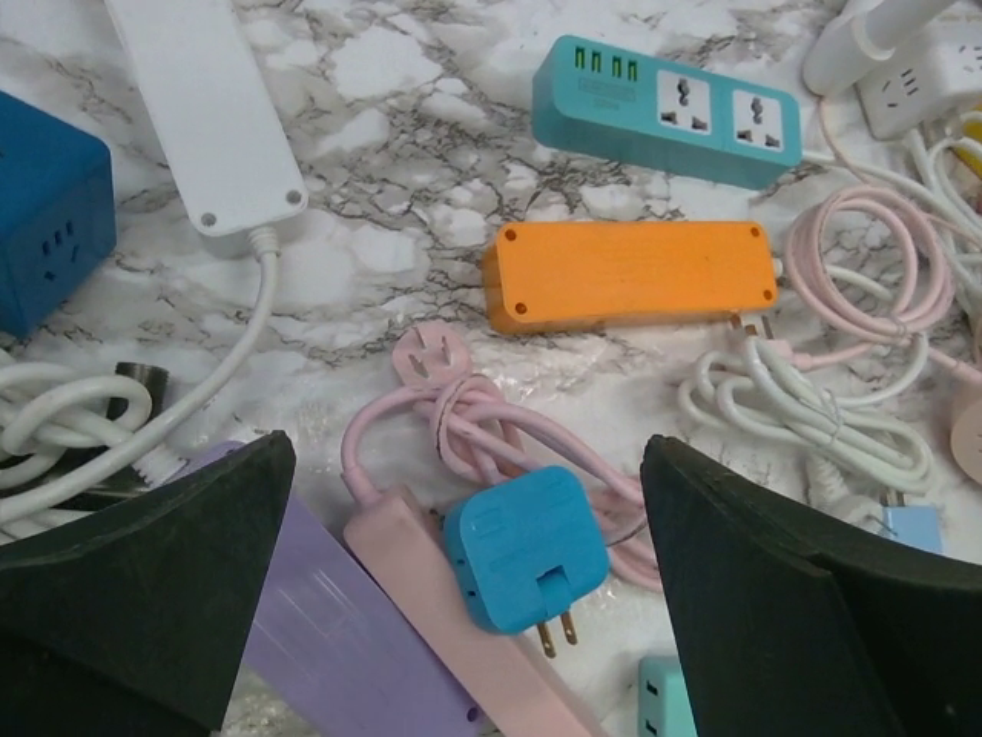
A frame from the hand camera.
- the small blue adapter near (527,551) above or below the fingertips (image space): below
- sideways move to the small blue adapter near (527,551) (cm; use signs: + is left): -2
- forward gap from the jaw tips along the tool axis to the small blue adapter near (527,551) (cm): 2
